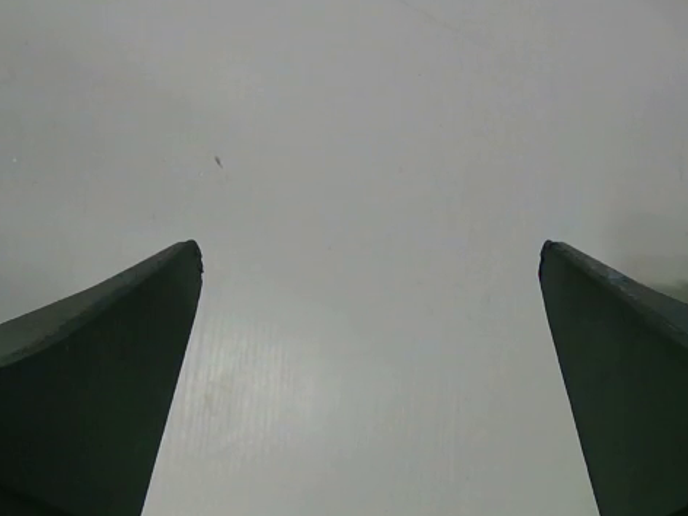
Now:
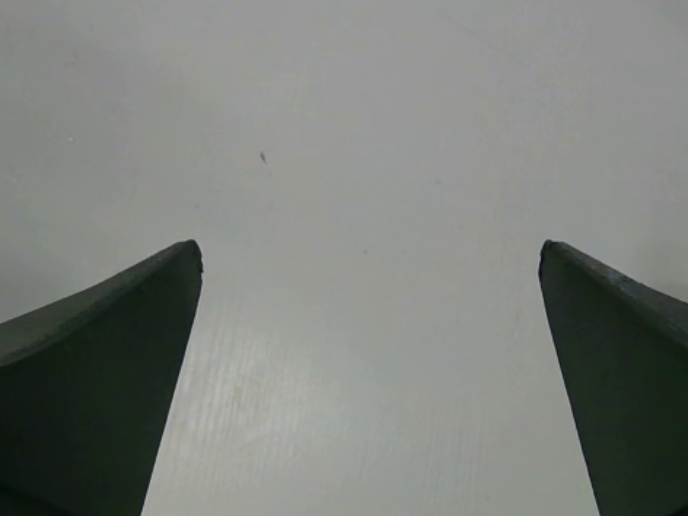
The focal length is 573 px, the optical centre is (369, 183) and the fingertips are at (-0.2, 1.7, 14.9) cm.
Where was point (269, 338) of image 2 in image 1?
[236, 342]
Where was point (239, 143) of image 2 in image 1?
[201, 141]
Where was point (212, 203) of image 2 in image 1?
[177, 203]
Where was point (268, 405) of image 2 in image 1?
[241, 409]
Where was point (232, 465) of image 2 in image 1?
[207, 472]
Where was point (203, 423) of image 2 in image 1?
[175, 432]
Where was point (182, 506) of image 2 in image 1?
out of view
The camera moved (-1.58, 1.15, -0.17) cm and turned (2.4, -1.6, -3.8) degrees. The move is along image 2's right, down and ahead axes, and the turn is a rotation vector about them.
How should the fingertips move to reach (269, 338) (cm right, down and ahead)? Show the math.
Match in image 1: (236, 342)
Lens distortion: small
Corrected for the turn = (236, 342) rotated by (-2.4, 1.6, 3.8) degrees = (240, 358)
Shift in x = 240 - 269 = -29 px
Pixels from centre = 240 - 369 = -129 px
Depth = (focal length × move right - pixels from centre × move ahead) / shift = (573 × (-1.58) - (-129) × (-0.17)) / (-29) = (-905.34 - 21.93) / (-29) = -927.27 / (-29) = 32.0 cm
Right of the camera = (x - centre x) × depth / focal length = (269 - 369) × 32.0 / 573 = -5.6 cm
Down from the camera = (y - centre y) × depth / focal length = (338 - 183) × 32.0 / 573 = 8.7 cm
From the fingertips = (right, down, depth) - fingertips = (-5.6, 8.7, 32.0) - (-0.2, 1.7, 14.9) = (-5.4, 7.0, 17.1) cm
Between the fingers? no
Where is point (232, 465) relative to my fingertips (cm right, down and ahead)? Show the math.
Match in image 1: (207, 472)
Lens distortion: small
Corrected for the turn = (207, 472) rotated by (-2.4, 1.6, 3.8) degrees = (201, 489)
Shift in x = 201 - 232 = -31 px
Pixels from centre = 201 - 369 = -168 px
Depth = (focal length × move right - pixels from centre × move ahead) / shift = (573 × (-1.58) - (-168) × (-0.17)) / (-31) = (-905.34 - 28.56) / (-31) = -933.9 / (-31) = 30.1 cm
Right of the camera ≈ -7.3 cm
Down from the camera ≈ 15.0 cm
From the fingertips = (right, down, depth) - fingertips = (-7.3, 15.0, 30.1) - (-0.2, 1.7, 14.9) = (-7.1, 13.3, 15.2) cm
Between the fingers? no
